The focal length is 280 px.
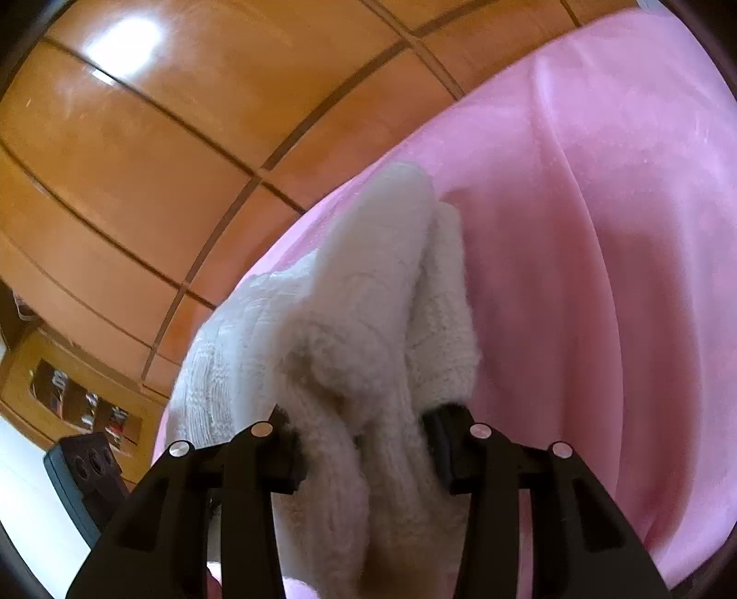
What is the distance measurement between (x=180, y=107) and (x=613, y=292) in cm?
62.1

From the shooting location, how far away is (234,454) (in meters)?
0.07

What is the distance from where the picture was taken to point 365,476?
82 millimetres

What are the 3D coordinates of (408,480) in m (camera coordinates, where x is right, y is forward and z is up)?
(0.012, 0.080, -0.055)

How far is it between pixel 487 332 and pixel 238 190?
1.694 ft

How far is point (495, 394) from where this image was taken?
119 mm

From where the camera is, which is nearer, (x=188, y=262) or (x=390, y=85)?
(x=390, y=85)

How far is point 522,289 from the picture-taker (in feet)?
0.45

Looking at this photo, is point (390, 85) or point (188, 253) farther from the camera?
point (188, 253)

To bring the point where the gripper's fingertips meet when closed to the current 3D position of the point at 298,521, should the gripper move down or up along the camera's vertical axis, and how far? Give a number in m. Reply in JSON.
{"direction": "down", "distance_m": 0.029}

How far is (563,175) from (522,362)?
0.430ft

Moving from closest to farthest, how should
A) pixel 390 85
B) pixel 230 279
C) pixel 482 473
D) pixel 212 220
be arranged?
pixel 482 473, pixel 390 85, pixel 212 220, pixel 230 279

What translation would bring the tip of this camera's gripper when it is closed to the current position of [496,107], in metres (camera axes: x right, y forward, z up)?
(0.151, 0.124, 0.279)

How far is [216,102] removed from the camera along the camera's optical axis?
33.9cm

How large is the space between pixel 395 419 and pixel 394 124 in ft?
1.56

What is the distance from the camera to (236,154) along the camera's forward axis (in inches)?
16.51

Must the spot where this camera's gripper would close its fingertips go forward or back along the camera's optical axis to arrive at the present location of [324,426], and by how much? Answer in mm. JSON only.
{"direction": "back", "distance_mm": 47}

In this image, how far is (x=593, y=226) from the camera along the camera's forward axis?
117mm

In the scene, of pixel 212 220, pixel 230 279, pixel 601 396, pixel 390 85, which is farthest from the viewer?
pixel 230 279

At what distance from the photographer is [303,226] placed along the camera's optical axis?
18.73 inches

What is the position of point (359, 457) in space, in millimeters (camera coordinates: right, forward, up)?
(-3, 84, -48)

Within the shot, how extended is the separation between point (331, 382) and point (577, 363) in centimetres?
10.5

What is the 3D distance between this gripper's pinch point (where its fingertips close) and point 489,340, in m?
0.06

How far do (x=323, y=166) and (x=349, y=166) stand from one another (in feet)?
0.15

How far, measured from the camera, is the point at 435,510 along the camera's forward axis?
7.5cm

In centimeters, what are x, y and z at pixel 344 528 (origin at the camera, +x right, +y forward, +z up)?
(-0.8, 7.0, -6.9)
